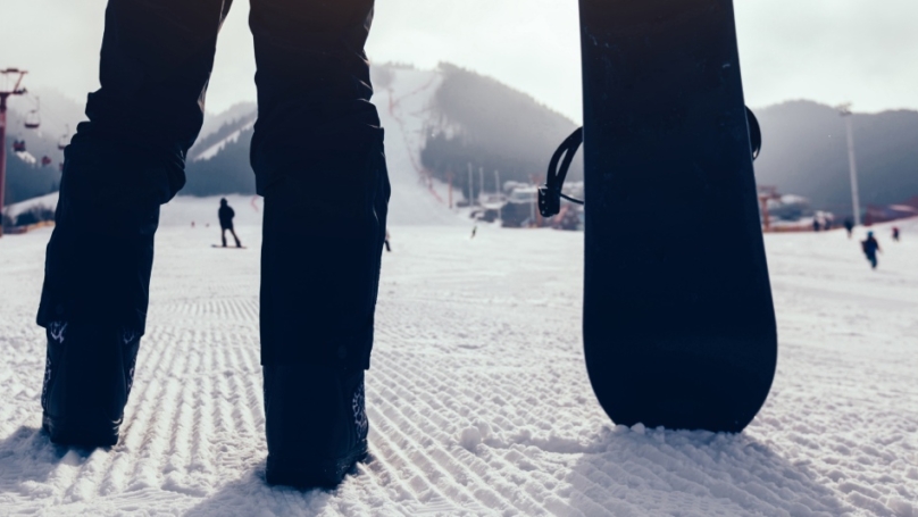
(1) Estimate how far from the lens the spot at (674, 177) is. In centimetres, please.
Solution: 103.5 centimetres
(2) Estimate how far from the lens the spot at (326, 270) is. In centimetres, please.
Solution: 95.8 centimetres
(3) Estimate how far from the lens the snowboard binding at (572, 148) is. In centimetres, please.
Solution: 110.9 centimetres
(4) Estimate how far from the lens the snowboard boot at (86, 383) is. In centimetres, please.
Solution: 98.4 centimetres
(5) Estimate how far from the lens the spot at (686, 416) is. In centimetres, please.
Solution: 102.2 centimetres
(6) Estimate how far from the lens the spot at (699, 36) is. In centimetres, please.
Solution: 103.2 centimetres
